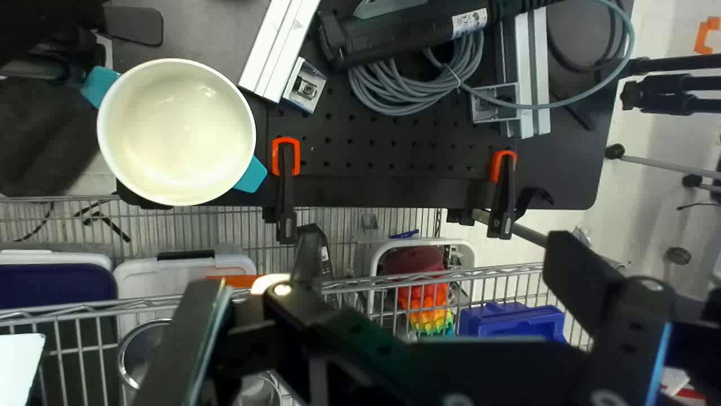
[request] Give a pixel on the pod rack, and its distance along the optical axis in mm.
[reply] I'd need a view that shows the pod rack, and this one doesn't.
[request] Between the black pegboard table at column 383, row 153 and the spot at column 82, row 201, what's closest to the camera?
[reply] the black pegboard table at column 383, row 153
